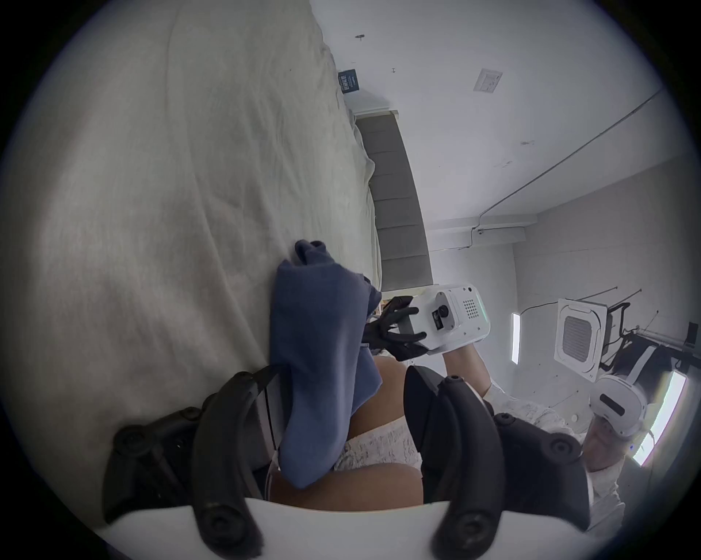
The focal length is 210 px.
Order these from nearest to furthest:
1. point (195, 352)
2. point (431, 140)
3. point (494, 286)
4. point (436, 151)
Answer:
point (195, 352) → point (431, 140) → point (436, 151) → point (494, 286)

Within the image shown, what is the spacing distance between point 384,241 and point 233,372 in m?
1.02

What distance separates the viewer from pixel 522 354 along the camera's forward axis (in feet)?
14.21

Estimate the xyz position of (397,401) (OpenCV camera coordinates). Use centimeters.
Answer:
(9.7, 25.5, 38.1)

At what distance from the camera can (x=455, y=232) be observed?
5.33 metres

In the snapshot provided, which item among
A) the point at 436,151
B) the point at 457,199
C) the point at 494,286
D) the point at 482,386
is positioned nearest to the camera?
the point at 482,386

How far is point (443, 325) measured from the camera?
23.4 centimetres

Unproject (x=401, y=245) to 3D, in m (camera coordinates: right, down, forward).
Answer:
(0.257, -0.182, 1.036)

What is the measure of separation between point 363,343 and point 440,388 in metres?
0.17

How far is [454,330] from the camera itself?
224 mm

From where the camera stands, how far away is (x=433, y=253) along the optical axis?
5.51 m

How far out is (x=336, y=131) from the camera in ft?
1.39

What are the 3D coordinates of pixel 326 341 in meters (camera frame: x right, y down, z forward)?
(-0.013, 0.032, 0.106)

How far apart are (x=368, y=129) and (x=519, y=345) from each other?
4911mm

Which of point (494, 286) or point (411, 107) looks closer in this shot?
point (411, 107)

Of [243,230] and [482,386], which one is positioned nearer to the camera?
[243,230]

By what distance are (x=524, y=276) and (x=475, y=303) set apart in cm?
694.6

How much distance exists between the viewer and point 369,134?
1.05 metres

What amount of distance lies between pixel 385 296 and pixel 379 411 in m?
0.72

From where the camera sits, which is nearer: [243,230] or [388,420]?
[243,230]

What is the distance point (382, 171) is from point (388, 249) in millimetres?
452

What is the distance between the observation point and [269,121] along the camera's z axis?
0.12 m

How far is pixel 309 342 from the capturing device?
107 mm
